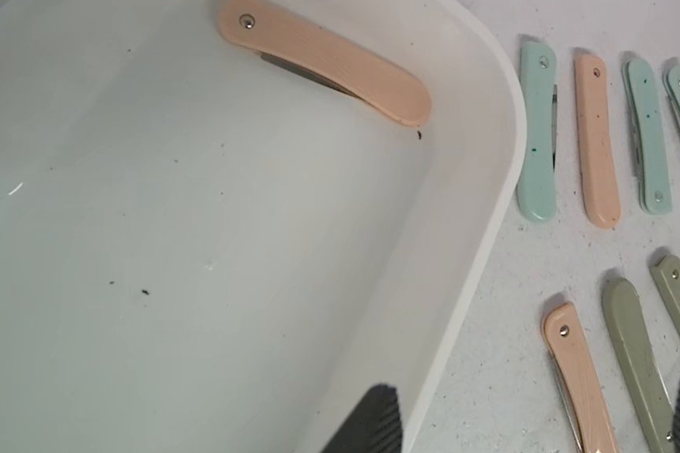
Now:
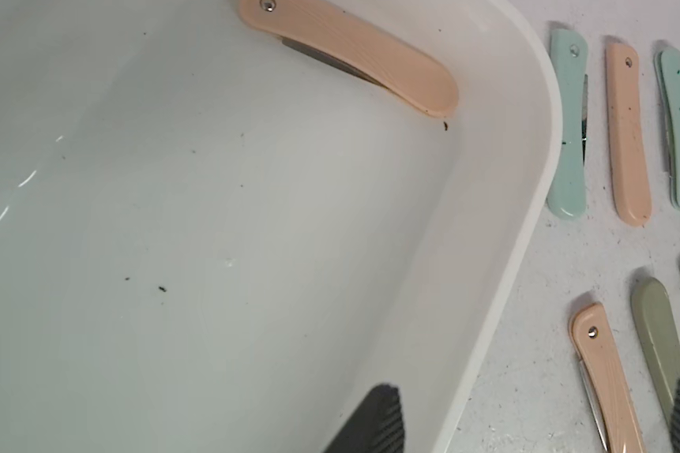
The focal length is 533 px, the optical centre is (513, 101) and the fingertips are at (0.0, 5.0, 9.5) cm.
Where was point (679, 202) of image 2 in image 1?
[648, 205]
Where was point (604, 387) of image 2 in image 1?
[576, 384]
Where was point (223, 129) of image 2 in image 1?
[204, 140]
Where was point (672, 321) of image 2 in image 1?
[642, 320]
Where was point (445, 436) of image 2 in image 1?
[417, 432]
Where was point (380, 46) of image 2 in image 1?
[355, 60]
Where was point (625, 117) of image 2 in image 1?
[593, 124]
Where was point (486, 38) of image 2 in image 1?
[455, 51]
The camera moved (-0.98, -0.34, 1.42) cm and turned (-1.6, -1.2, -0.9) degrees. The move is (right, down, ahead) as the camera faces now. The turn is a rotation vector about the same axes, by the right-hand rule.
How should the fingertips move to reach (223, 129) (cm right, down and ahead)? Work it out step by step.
Match in image 1: (204, 140)
Lens distortion: small
Corrected for the turn = (204, 140) rotated by (1.6, 1.2, 0.9) degrees = (219, 120)
Shift in y = 120 - 129 = -9 px, too small to triangulate
Estimated depth ≈ 20.6 cm
Right of the camera = (x - centre x) × depth / focal length = (223 - 513) × 20.6 / 533 = -11.2 cm
Down from the camera = (y - centre y) × depth / focal length = (129 - 101) × 20.6 / 533 = 1.1 cm
From the fingertips = (right, down, depth) - fingertips = (-11.2, 1.1, 20.6) - (0.0, 5.0, 9.5) = (-11.2, -3.9, 11.1) cm
Between the fingers? no
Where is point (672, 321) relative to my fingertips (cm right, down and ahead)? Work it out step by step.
Match in image 1: (642, 320)
Lens distortion: small
Corrected for the turn = (642, 320) rotated by (1.6, 1.2, 0.9) degrees = (649, 306)
Shift in x = 649 - 672 = -23 px
Pixels from centre = 649 - 513 = 136 px
Depth = (focal length × move right - pixels from centre × move ahead) / shift = (533 × (-0.98) - 136 × 1.42) / (-23) = (-522.34 - 193.12) / (-23) = -715.46 / (-23) = 31.1 cm
Right of the camera ≈ 9.2 cm
Down from the camera ≈ 12.0 cm
From the fingertips = (right, down, depth) - fingertips = (9.2, 12.0, 31.1) - (0.0, 5.0, 9.5) = (9.2, 7.0, 21.6) cm
Between the fingers? no
